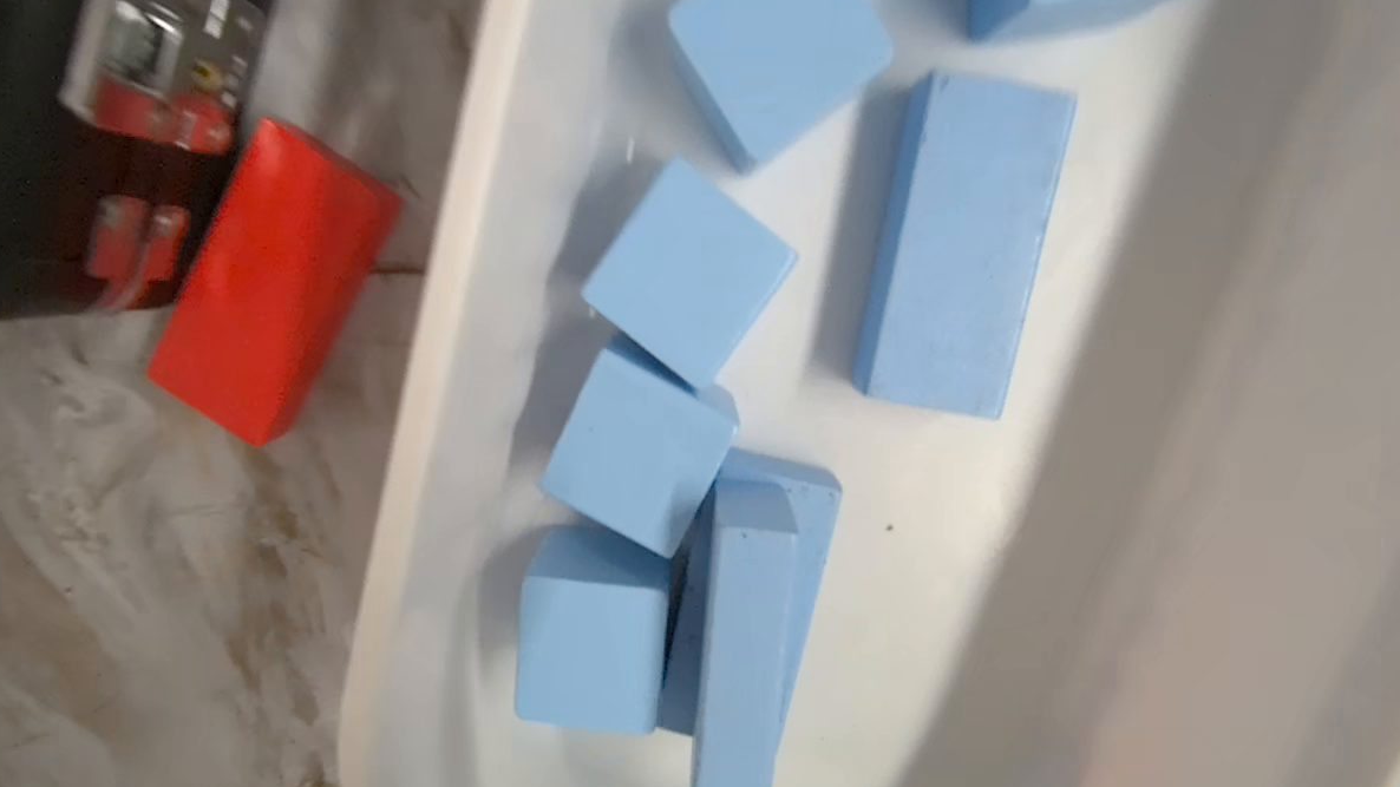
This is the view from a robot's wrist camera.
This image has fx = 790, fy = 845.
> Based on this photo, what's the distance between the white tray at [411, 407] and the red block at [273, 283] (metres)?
About 0.071 metres.
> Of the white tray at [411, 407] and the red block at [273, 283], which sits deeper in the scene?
The red block.
